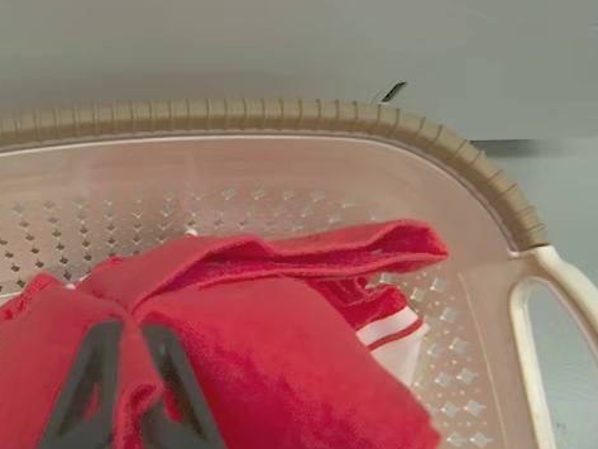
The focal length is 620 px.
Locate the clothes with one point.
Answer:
[309, 391]

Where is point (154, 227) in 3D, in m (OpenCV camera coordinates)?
(-0.058, 0.002, 0.247)

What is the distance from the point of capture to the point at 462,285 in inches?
9.15

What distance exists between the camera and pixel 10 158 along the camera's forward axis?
0.190 m

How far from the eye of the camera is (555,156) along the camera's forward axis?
419 mm

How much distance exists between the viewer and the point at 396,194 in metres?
0.231

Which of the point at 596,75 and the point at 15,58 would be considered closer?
the point at 15,58

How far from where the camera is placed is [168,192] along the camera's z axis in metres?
0.229

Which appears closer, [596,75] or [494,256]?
[494,256]

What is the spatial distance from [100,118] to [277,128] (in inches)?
2.32

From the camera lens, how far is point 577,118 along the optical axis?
0.358 metres

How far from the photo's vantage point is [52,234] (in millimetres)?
239

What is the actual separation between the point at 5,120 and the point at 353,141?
0.115m

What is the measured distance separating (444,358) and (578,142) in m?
0.237

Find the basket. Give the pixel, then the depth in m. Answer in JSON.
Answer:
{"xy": [94, 128], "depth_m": 0.194}

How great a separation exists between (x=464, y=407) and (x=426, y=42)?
0.443 feet

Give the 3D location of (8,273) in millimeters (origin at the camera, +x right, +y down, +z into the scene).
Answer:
(-130, 23, 258)

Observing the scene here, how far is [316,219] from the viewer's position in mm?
247
